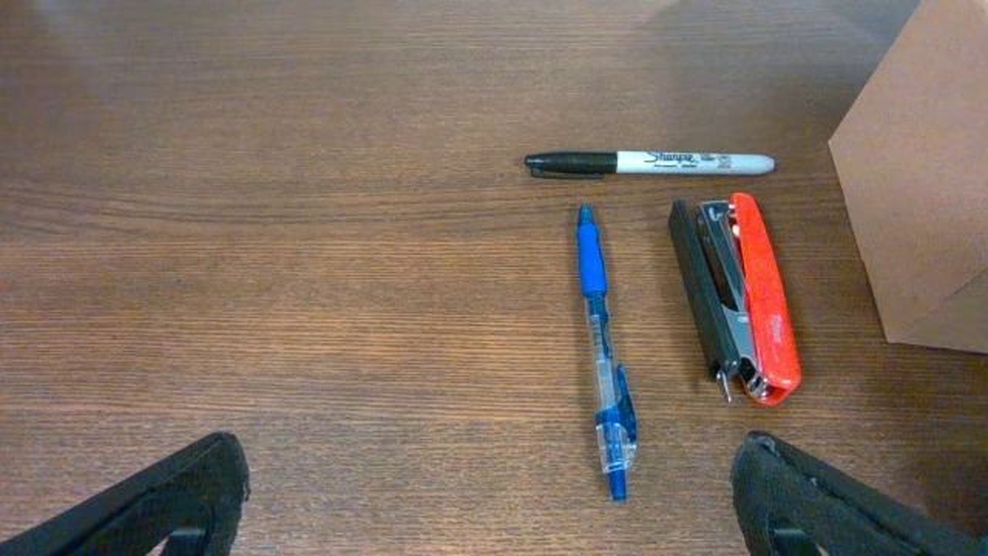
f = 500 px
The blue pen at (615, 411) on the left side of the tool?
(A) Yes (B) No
B

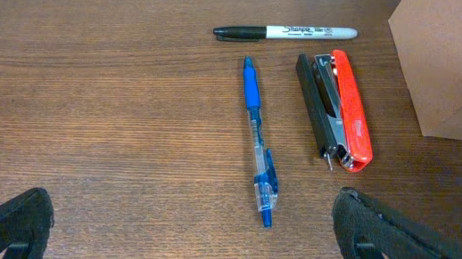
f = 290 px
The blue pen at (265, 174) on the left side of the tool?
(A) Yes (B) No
B

